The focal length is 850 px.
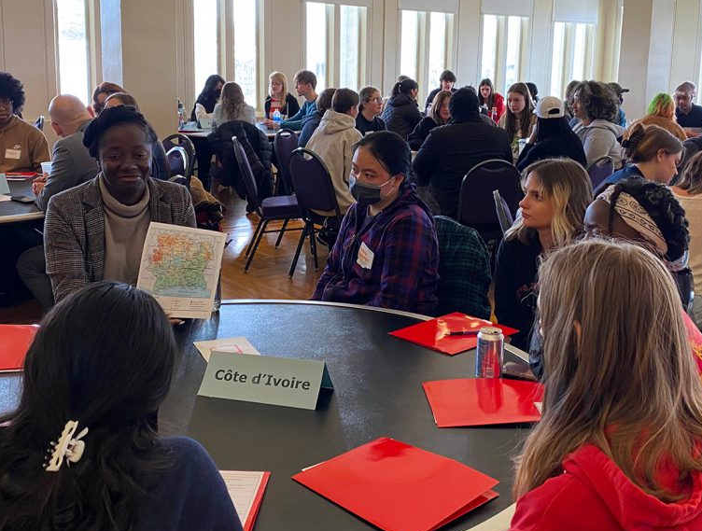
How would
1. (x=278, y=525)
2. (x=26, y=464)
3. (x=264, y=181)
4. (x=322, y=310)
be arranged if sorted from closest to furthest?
(x=26, y=464) → (x=278, y=525) → (x=322, y=310) → (x=264, y=181)

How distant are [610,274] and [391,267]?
161 centimetres

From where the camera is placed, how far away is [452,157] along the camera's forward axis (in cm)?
539

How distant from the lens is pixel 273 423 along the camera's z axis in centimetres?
181

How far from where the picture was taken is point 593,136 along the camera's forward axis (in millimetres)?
5732

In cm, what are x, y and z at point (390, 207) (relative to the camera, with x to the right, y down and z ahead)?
(14, -20, 287)

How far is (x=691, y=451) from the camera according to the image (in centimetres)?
114

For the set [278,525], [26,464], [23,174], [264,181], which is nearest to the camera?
[26,464]

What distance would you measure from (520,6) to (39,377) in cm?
1348

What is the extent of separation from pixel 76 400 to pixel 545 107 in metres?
4.96

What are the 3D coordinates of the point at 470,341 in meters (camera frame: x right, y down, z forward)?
(0.33, 0.21, 2.33)

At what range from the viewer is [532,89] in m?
9.87

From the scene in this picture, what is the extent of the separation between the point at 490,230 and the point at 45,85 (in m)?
6.63

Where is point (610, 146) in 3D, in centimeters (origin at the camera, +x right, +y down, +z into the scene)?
(177, -82, 569)

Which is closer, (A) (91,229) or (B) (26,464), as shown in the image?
(B) (26,464)

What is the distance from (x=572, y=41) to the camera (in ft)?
46.9

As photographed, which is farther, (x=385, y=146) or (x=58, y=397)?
(x=385, y=146)

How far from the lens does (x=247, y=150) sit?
725 centimetres

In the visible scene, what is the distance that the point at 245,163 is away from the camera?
5.70 metres

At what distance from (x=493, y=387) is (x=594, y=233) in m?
0.60

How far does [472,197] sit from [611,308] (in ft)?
12.9

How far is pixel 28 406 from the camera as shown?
40.3 inches

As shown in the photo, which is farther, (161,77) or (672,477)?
(161,77)
